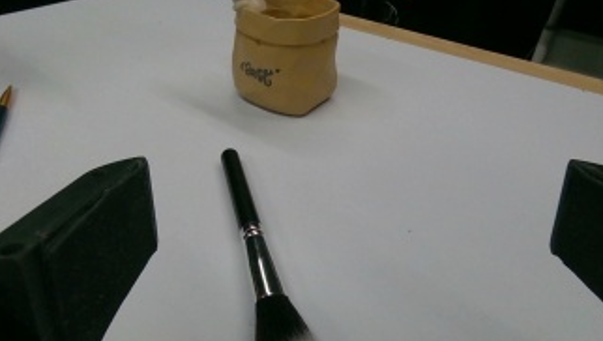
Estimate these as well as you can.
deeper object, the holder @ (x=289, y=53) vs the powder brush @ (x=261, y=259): The holder.
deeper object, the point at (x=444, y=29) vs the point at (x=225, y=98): The point at (x=444, y=29).
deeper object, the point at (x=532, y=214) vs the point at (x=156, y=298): The point at (x=532, y=214).
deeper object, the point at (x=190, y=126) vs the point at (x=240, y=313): The point at (x=190, y=126).
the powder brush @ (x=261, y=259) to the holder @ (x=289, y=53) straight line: 15.3 centimeters.
